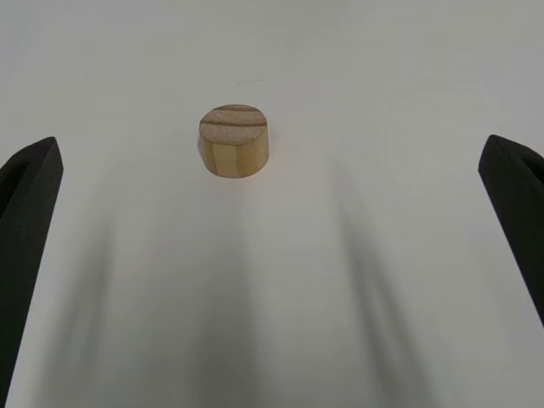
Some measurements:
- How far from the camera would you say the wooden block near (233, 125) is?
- 25.8 cm from the camera.
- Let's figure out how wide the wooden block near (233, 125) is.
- Best guess: 3.0 cm.
